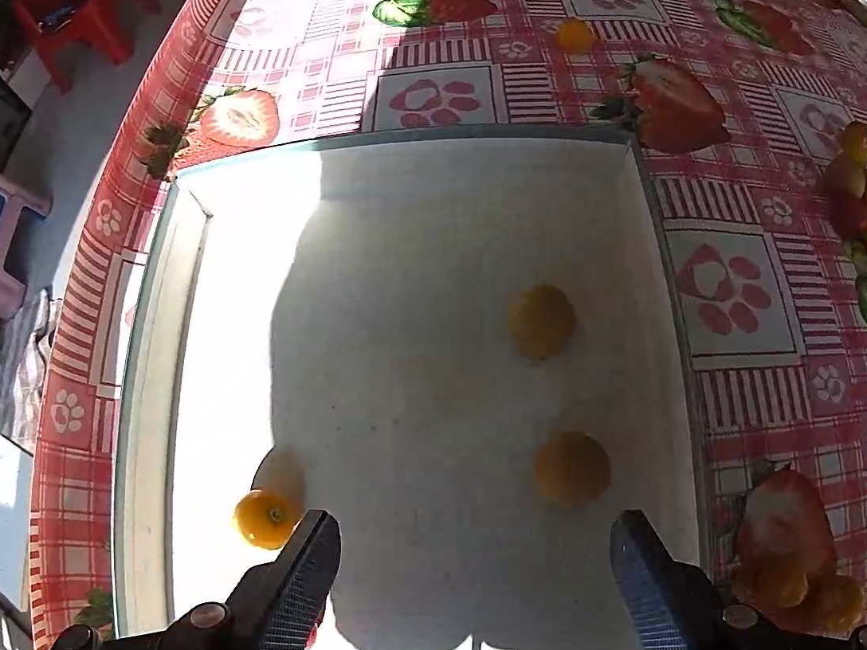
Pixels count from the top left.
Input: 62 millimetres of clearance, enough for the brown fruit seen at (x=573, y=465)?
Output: yes
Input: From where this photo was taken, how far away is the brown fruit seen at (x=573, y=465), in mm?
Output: The camera is separated from the brown fruit seen at (x=573, y=465) by 159 millimetres.
